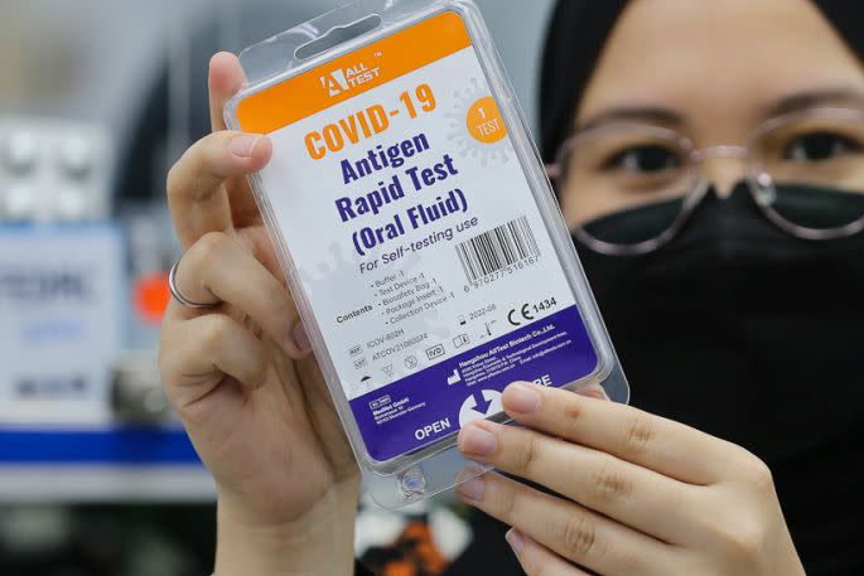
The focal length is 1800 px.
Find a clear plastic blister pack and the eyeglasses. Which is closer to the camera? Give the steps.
Clear plastic blister pack: at (414, 228), depth ≈ 53.0 cm
Eyeglasses: at (768, 177), depth ≈ 67.2 cm
Depths: 53.0 < 67.2
Closer to the camera: clear plastic blister pack
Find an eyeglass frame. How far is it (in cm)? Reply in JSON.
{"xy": [749, 178], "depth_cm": 67.0}
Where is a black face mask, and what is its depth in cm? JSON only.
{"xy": [776, 322], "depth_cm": 66.9}
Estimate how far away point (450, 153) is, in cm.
53.1
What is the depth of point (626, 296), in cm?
68.2
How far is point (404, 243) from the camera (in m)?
0.530
